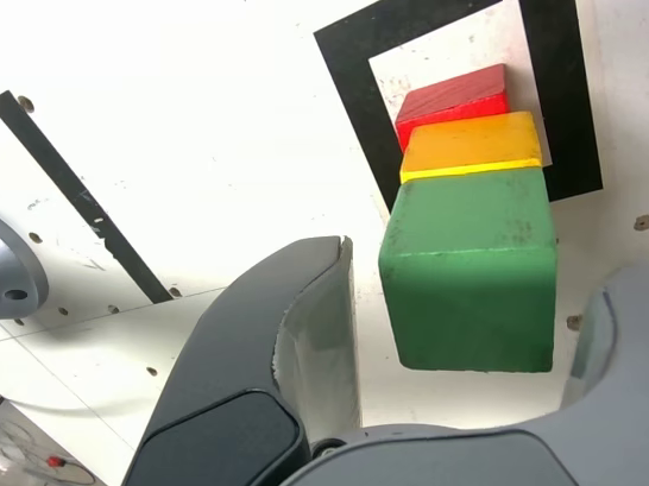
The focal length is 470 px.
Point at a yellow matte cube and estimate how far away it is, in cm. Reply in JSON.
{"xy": [472, 145], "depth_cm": 14.2}
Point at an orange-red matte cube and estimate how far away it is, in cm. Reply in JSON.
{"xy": [452, 100], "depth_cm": 17.1}
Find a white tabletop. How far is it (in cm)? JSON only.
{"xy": [209, 119], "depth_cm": 23.1}
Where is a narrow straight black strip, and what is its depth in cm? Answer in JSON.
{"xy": [83, 196], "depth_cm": 28.3}
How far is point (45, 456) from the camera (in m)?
2.437
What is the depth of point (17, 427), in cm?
230.0
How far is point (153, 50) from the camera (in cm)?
21.6
